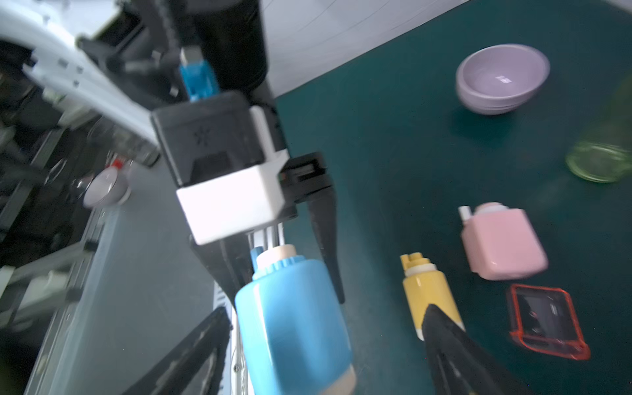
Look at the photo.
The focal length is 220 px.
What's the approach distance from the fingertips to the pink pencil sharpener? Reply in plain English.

I'd say 135 mm.

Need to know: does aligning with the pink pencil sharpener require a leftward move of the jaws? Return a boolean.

False

